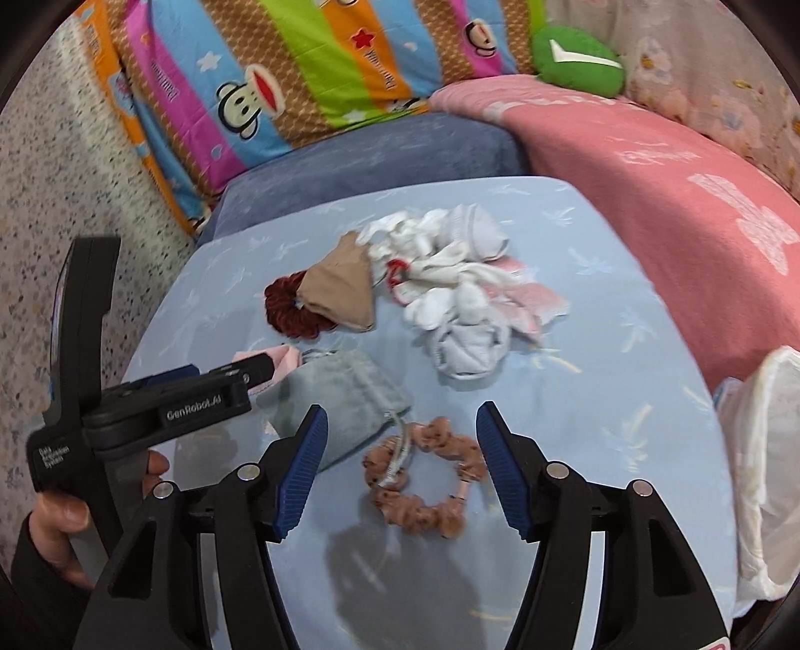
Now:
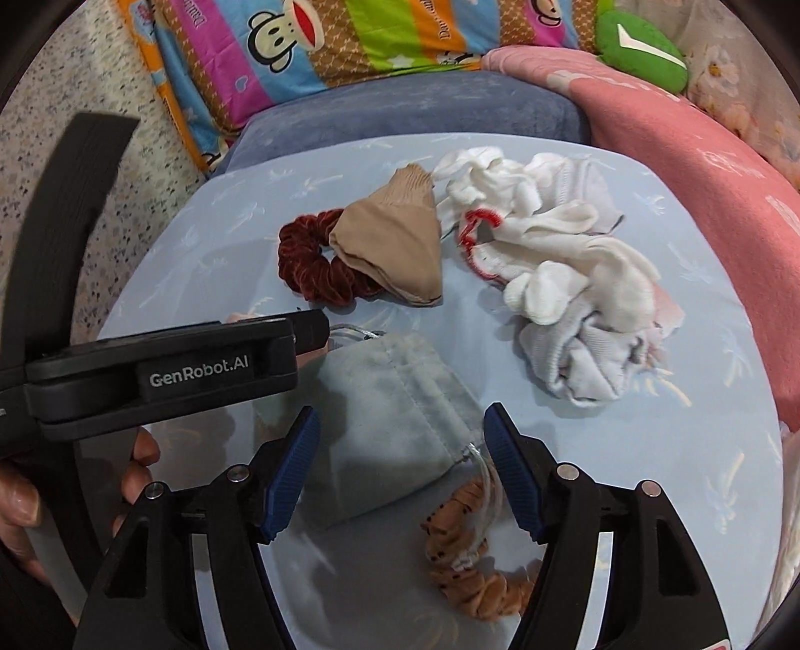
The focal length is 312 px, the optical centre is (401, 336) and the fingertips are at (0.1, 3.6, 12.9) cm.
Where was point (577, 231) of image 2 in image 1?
[454, 263]
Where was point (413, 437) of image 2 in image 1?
[355, 410]
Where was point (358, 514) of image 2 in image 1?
[324, 467]
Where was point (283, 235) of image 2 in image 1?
[267, 294]
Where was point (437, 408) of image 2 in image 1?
[368, 391]
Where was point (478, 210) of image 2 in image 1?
[393, 260]
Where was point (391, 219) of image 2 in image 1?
[335, 276]
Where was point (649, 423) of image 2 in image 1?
[535, 389]
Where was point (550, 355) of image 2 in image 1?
[434, 348]
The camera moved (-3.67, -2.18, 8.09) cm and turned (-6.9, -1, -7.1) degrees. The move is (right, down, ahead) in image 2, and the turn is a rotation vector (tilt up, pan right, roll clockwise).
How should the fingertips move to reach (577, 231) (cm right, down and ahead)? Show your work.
In image 1: (454, 263)
Lens distortion: too large to triangulate
Estimated depth ≈ 13.0 cm
Right of the camera ≈ 8.7 cm
Down from the camera ≈ -5.2 cm
Offset = (right, down, depth) - fingertips = (8.7, -5.2, 13.0) - (0.1, 3.6, 12.9) = (8.6, -8.8, 0.1) cm
Would the fingertips close on that exact spot? no
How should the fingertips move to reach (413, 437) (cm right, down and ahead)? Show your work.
In image 1: (355, 410)
Lens distortion: small
With the camera's turn undone = (355, 410) rotated by (6.9, 1, 7.1) degrees = (355, 365)
Shift in y = 365 - 437 = -72 px
Pixels from centre = 365 - 336 = 29 px
Depth = (focal length × move down - pixels from centre × move ahead) / shift = (312 × (-2.18) - 29 × 8.09) / (-72) = (-680.16 - 234.61) / (-72) = -914.77 / (-72) = 12.7 cm
Right of the camera = (x - centre x) × depth / focal length = (413 - 401) × 12.7 / 312 = 0.5 cm
Down from the camera = (y - centre y) × depth / focal length = (437 - 336) × 12.7 / 312 = 4.1 cm
Offset = (right, down, depth) - fingertips = (0.5, 4.1, 12.7) - (0.1, 3.6, 12.9) = (0.4, 0.5, -0.2) cm
Would the fingertips close on that exact spot? yes
